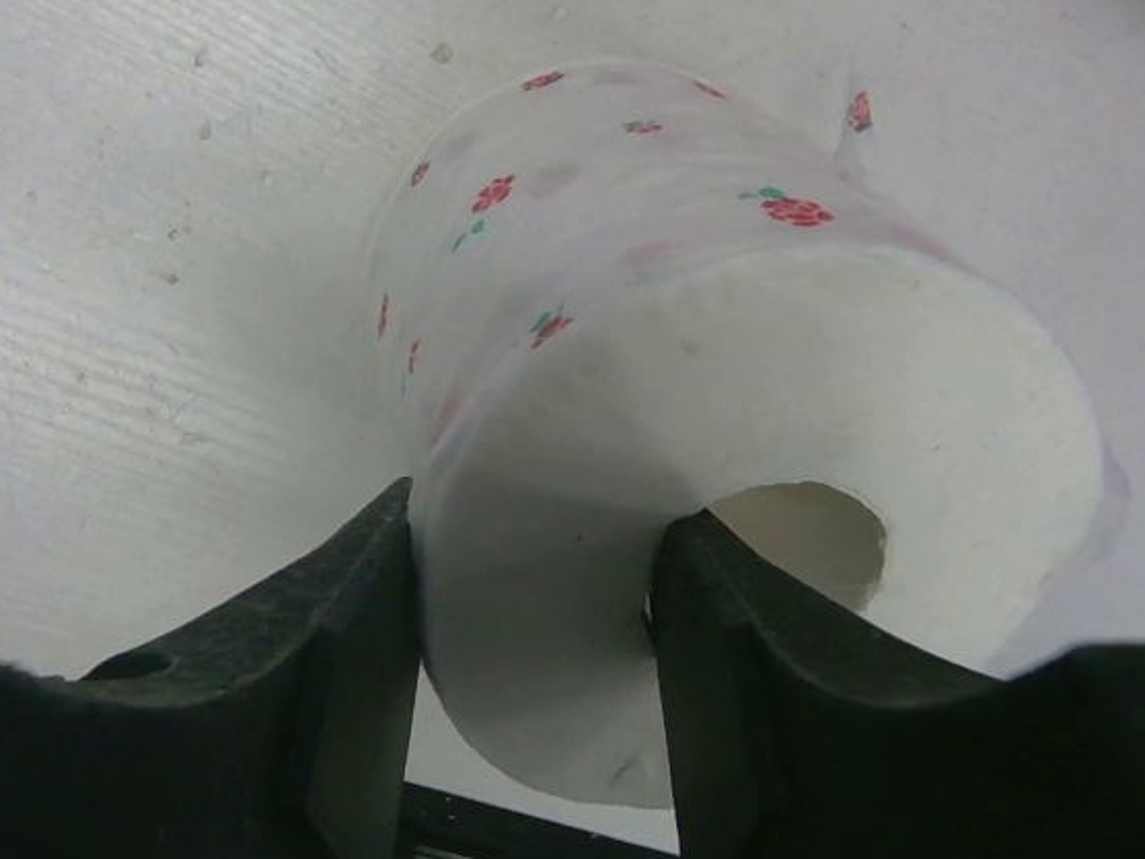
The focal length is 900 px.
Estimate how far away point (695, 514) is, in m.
0.121
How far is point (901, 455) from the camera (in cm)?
12.7
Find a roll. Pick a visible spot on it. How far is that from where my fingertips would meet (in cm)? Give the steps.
Where the fingertips would meet: pixel (536, 494), depth ≈ 14.9 cm
Roll: pixel (685, 335), depth ≈ 11.1 cm
Ahead = object depth − fingertip depth = 11.1 − 14.9 = -3.8 cm
Right of the fingertips ≈ 1.9 cm
Down from the fingertips ≈ -2.4 cm
Distance = √(ahead² + right² + down²) = √((-3.8)² + 1.9² + (-2.4)²) = 4.9 cm
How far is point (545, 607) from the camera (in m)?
0.124
